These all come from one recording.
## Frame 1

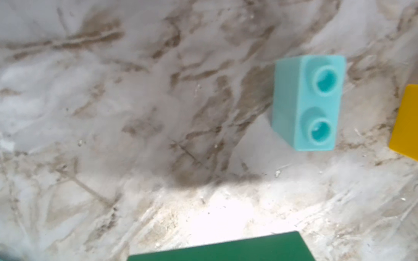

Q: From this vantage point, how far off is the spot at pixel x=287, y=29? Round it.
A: Close to 5in.
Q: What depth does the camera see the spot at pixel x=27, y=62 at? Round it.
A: Depth: 5in.
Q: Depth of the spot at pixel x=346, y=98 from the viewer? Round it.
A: Approximately 5in.
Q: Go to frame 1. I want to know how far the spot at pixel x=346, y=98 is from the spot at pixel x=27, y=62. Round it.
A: Around 6in, point to point.
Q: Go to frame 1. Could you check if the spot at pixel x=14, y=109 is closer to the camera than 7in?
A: yes
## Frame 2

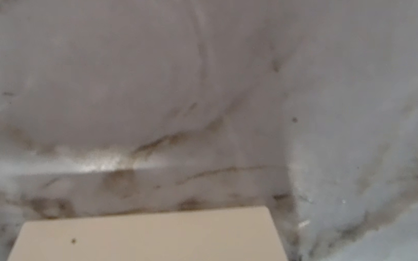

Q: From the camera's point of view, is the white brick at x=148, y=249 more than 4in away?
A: no
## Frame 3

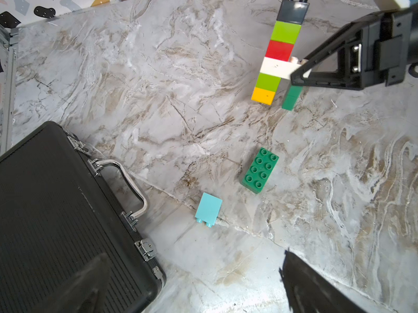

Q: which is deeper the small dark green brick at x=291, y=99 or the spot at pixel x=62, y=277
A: The small dark green brick at x=291, y=99, it's more distant.
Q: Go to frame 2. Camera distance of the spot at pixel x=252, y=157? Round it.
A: 3in.
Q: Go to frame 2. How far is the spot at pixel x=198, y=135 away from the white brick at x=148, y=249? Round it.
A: They're about 1in apart.
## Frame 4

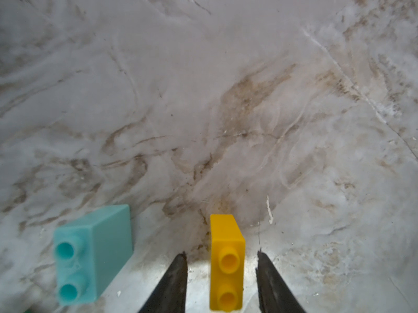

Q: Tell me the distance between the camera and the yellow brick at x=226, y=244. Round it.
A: The camera is 3in from the yellow brick at x=226, y=244.
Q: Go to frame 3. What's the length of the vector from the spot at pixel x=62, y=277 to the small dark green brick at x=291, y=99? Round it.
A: Around 15in.
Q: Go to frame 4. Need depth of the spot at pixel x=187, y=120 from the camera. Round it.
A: Maybe 5in.
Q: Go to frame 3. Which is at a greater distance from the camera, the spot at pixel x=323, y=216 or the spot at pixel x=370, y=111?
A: I'd go with the spot at pixel x=370, y=111.
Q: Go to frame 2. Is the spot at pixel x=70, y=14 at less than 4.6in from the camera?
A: yes
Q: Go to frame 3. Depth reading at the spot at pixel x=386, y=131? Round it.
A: 13in, roughly.
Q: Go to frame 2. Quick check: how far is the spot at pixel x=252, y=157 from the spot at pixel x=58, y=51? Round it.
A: I'd say 2in.
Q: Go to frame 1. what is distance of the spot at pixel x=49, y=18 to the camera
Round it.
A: The spot at pixel x=49, y=18 sits about 5in away.
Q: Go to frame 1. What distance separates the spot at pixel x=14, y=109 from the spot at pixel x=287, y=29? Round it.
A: They're about 5in apart.
